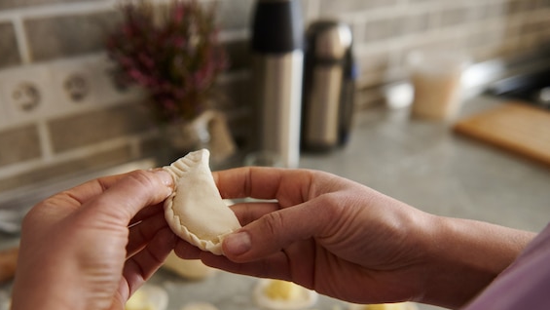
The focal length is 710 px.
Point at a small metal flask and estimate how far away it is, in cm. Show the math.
Location: (327, 86)
Edges: (324, 151), (331, 20)
Apparent size = √((331 − 324)² + (151 − 20)²) = 131 px
True size ≈ 20.7 cm
Depth = focal length × true size ÷ apparent size = 710 × 20.7 ÷ 131 = 112.2 cm
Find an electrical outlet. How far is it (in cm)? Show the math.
Location: (25, 93)
Edges: (19, 67), (32, 119)
Apparent size = √((32 − 19)² + (119 − 67)²) = 54 px
True size ≈ 6.8 cm
Depth = focal length × true size ÷ apparent size = 710 × 6.8 ÷ 54 = 89.4 cm
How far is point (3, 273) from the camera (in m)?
0.861
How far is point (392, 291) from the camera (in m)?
0.718
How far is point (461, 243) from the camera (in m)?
0.690
